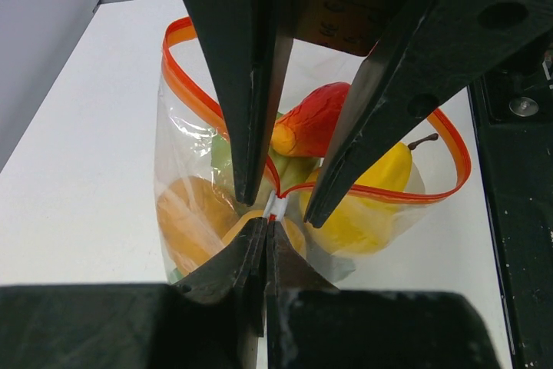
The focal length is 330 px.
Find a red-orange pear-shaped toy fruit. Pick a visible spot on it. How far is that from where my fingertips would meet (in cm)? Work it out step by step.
Where the fingertips would meet: pixel (267, 225), depth: about 14.9 cm
Red-orange pear-shaped toy fruit: pixel (303, 128), depth: about 22.1 cm
Forward = object depth - fingertip depth = 22.1 - 14.9 = 7.2 cm
Right of the fingertips: about 2.2 cm
Down from the fingertips: about -5.6 cm
Straight-line distance = sqrt(forward^2 + right^2 + down^2) = sqrt(7.2^2 + 2.2^2 + (-5.6)^2) = 9.4 cm
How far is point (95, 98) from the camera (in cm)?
57.2
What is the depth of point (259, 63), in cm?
9.4
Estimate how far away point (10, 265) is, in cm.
44.0
